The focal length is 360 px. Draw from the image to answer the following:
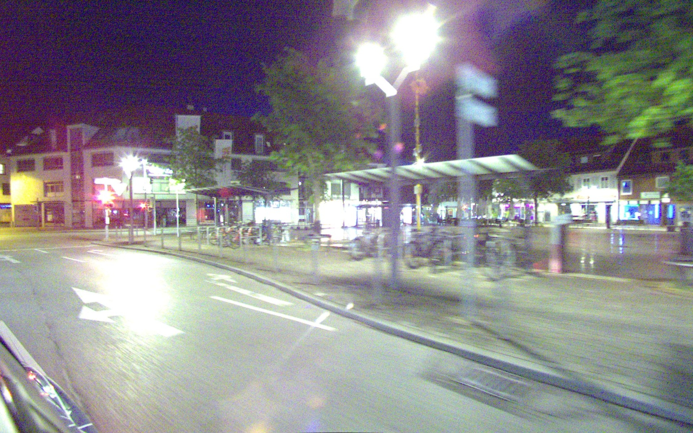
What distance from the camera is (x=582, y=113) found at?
24.3ft

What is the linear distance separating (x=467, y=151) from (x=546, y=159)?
128ft

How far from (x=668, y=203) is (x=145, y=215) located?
6499 centimetres

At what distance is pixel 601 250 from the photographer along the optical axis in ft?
42.2

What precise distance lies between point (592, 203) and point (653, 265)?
1639 inches

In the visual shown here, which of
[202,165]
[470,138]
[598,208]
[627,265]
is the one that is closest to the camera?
[470,138]

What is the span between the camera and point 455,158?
7.77 m

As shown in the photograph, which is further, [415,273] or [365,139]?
[365,139]

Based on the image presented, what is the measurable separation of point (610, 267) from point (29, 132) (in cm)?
8172

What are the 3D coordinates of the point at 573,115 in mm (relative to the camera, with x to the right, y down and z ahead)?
(4910, -2052, 7605)

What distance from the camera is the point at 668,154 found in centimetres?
4004

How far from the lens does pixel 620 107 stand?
23.2 ft

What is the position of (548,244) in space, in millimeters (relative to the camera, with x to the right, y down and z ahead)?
(9137, 1238, 15838)

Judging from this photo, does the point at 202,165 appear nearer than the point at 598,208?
Yes

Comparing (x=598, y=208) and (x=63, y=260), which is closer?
(x=63, y=260)

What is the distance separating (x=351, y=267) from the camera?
29.7ft

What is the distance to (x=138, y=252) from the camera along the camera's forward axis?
15.8 meters

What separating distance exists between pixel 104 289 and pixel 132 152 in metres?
45.1

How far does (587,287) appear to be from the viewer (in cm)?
656

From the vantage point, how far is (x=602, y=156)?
1703 inches

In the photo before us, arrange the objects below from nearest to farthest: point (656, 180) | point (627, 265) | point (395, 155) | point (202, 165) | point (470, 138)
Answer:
point (470, 138), point (395, 155), point (627, 265), point (202, 165), point (656, 180)

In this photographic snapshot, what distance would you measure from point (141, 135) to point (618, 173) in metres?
58.5

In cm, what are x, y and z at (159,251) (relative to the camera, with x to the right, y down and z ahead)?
(-773, 148, 1530)
